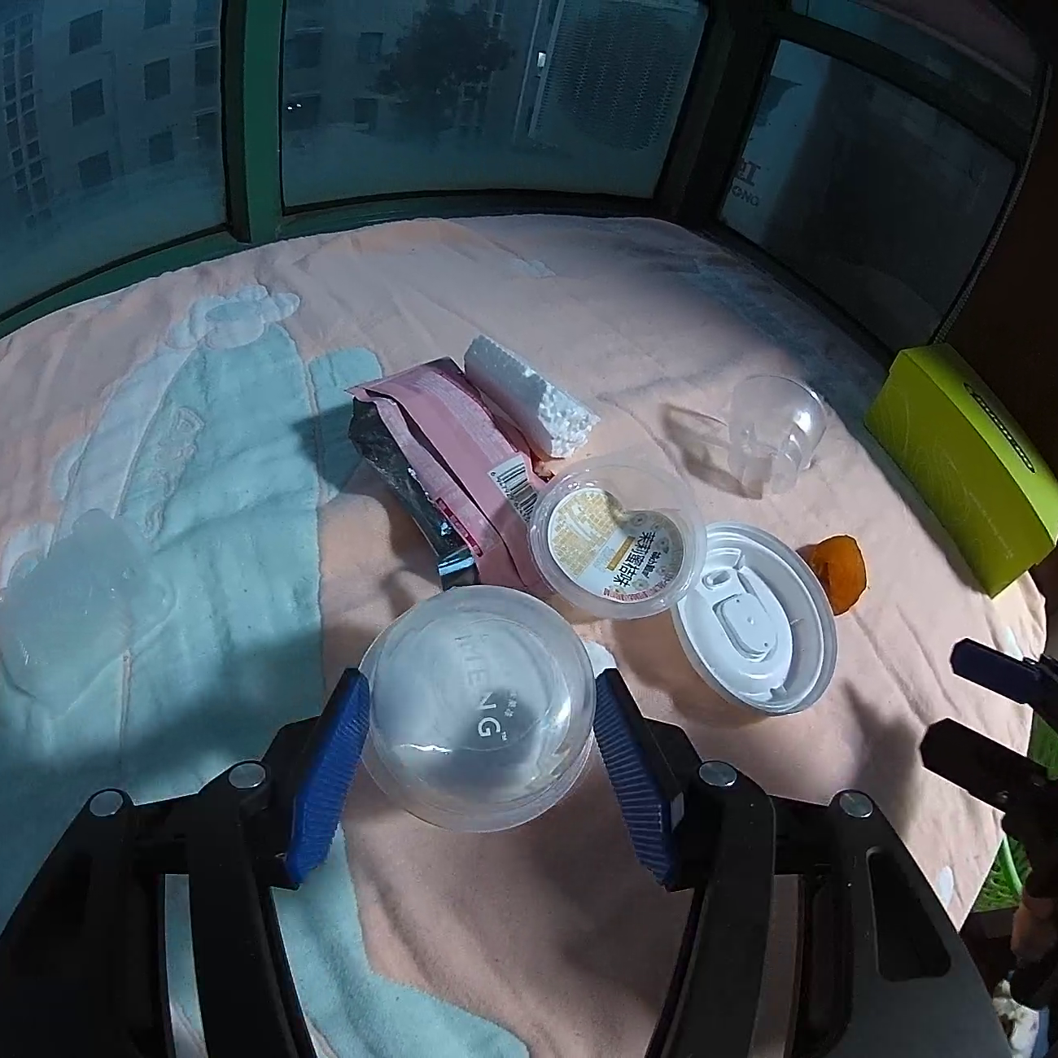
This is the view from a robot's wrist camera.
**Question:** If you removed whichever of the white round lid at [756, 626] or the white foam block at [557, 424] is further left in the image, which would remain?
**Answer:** The white round lid.

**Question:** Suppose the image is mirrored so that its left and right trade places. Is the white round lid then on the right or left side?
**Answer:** Left.

